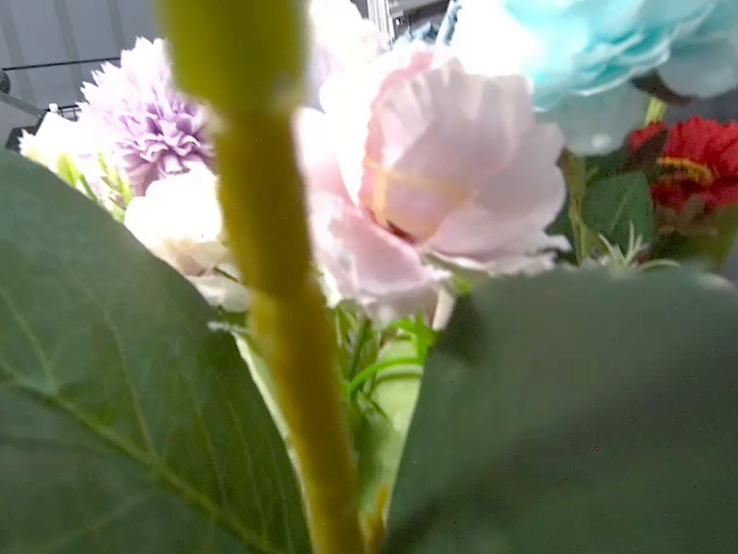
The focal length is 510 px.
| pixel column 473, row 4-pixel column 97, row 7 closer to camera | Pixel column 473, row 4. |
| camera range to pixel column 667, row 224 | 278 mm. |
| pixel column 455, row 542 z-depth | 60 mm. |
